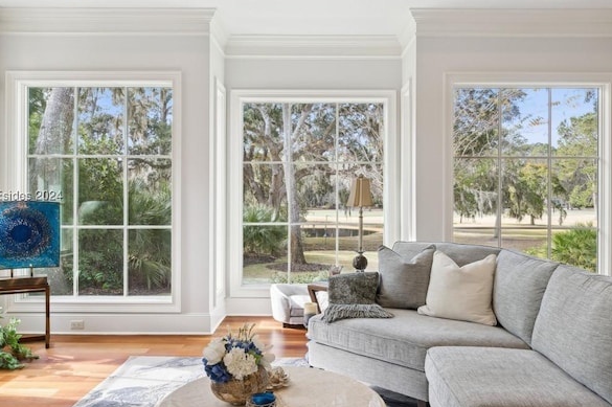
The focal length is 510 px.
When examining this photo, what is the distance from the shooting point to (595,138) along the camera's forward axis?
14.8 ft

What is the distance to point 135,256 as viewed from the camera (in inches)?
186

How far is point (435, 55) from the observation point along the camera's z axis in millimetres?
4375

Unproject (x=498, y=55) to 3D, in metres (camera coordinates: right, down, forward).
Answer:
(1.67, -1.28, 4.38)

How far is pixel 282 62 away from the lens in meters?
5.05

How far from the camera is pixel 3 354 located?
12.0 ft

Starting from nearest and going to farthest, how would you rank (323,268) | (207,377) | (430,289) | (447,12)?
(207,377), (430,289), (447,12), (323,268)

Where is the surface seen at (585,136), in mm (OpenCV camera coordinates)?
(2502, -600, 4523)

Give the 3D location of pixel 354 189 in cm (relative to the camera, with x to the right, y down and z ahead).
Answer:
(41, -12, 433)

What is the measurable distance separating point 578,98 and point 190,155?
11.4ft

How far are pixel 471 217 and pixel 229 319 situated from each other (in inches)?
97.6

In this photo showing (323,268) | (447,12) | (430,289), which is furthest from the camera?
(323,268)

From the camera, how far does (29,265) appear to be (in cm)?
410

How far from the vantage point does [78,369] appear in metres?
3.64

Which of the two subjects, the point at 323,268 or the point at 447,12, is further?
the point at 323,268

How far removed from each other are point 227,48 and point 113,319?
276cm

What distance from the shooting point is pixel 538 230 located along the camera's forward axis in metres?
4.56

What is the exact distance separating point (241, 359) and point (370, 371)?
1321 millimetres

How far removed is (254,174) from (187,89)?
1133mm

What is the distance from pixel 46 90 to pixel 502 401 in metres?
4.50

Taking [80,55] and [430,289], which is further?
[80,55]

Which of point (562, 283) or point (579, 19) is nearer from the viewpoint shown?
point (562, 283)

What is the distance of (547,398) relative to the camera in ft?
6.51
